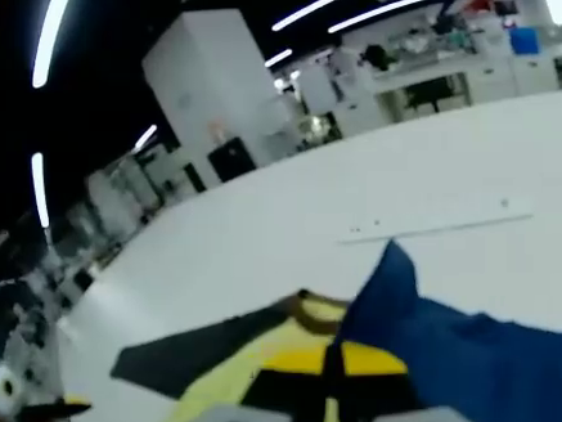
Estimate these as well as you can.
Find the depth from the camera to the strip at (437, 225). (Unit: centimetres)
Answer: The depth is 32.8 centimetres.
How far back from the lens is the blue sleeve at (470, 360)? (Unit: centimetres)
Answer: The blue sleeve at (470, 360) sits about 15.5 centimetres away.
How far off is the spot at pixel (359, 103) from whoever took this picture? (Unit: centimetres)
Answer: The camera is 206.8 centimetres from the spot at pixel (359, 103).
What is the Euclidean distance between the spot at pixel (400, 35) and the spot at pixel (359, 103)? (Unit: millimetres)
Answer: About 4556 millimetres, straight-line.
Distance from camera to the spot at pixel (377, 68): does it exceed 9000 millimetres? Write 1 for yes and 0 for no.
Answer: 0
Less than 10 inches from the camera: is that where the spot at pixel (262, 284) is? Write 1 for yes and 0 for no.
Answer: 0
